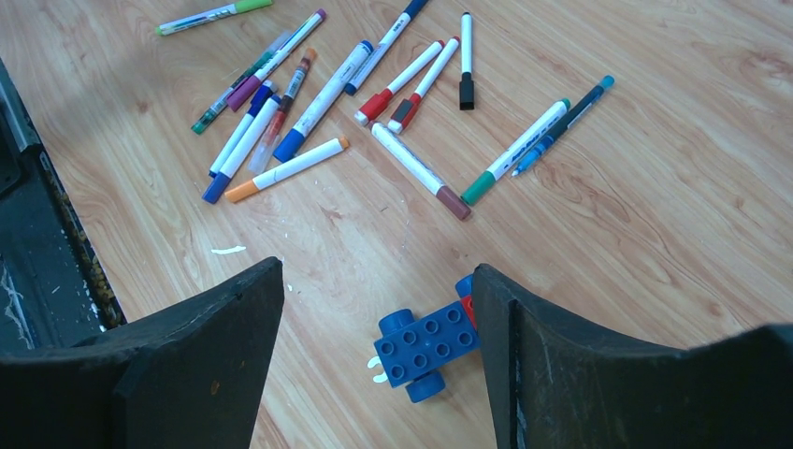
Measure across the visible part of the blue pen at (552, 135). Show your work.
Real size ≈ 12.1 cm
Opposite edges: (512, 175), (612, 77)
Apparent size = √((612 - 512)² + (175 - 77)²) = 140 px
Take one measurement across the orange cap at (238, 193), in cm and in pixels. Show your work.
Real size ≈ 3.0 cm
Opposite edges: (227, 199), (255, 185)
Apparent size = √((255 - 227)² + (199 - 185)²) = 31 px
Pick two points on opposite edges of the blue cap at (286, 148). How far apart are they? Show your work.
Real size ≈ 3.2 cm
Opposite edges: (278, 160), (299, 132)
Apparent size = √((299 - 278)² + (160 - 132)²) = 35 px
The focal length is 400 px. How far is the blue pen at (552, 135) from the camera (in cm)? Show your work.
Depth = focal length × real size / apparent size = 400 × 12.1 / 140 = 34.6 cm
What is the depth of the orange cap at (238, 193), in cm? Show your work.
Depth = focal length × real size / apparent size = 400 × 3.0 / 31 = 38.7 cm
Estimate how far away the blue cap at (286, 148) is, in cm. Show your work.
Depth = focal length × real size / apparent size = 400 × 3.2 / 35 = 36.6 cm
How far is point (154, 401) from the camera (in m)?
0.070
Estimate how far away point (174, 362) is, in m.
0.076
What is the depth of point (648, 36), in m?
0.348
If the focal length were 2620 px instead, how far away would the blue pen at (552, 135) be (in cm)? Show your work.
Depth = focal length × real size / apparent size = 2620 × 12.1 / 140 = 226.4 cm
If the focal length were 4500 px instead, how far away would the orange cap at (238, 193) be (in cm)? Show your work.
Depth = focal length × real size / apparent size = 4500 × 3.0 / 31 = 435.5 cm
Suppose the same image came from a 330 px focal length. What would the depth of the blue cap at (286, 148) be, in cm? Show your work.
Depth = focal length × real size / apparent size = 330 × 3.2 / 35 = 30.2 cm
